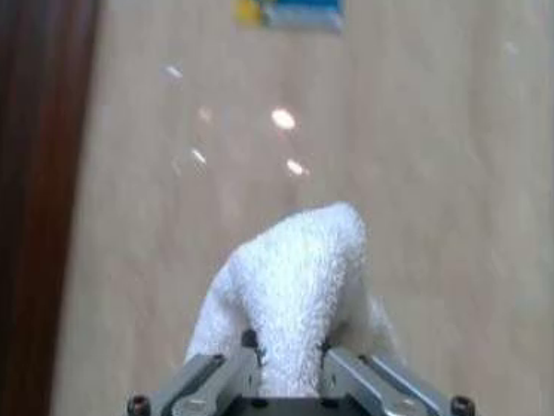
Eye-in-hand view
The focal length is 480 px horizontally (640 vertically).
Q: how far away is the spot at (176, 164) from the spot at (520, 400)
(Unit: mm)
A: approx. 397 millimetres
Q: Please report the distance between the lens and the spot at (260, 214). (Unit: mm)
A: approx. 531 millimetres
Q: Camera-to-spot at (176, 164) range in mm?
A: approx. 548 millimetres
